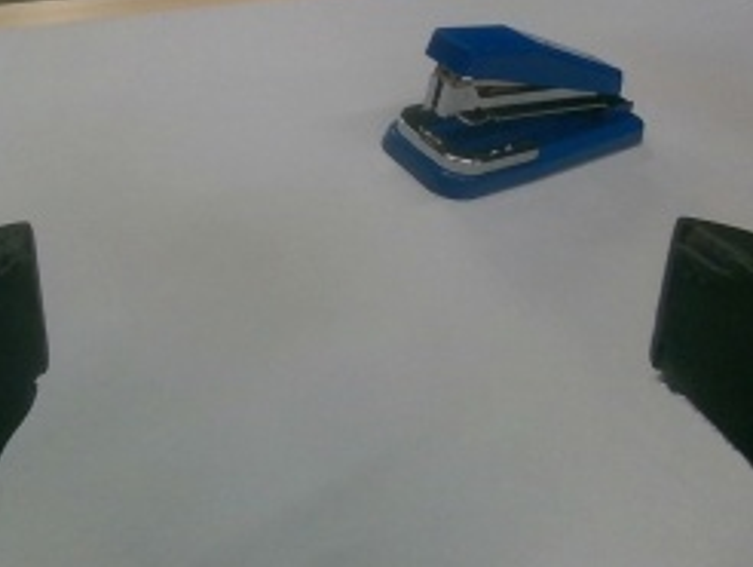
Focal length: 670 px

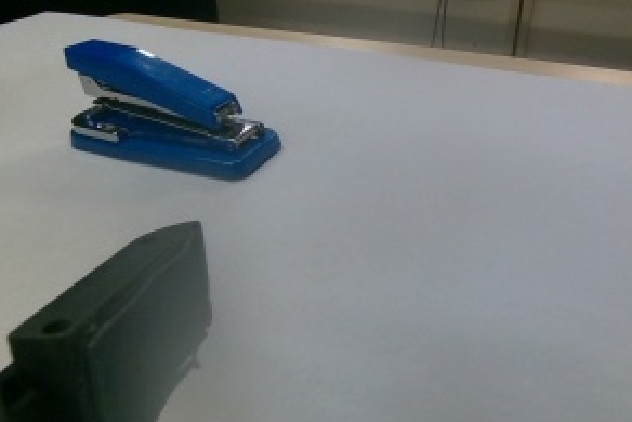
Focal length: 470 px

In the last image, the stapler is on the left.
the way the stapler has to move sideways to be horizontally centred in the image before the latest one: left.
